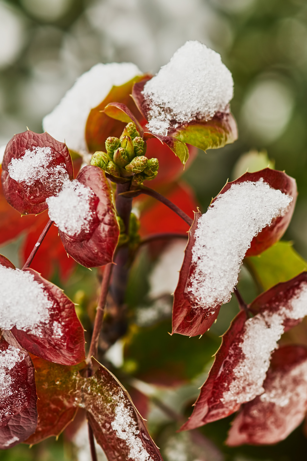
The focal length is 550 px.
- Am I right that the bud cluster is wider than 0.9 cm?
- yes
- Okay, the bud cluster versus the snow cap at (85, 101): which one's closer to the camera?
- the bud cluster
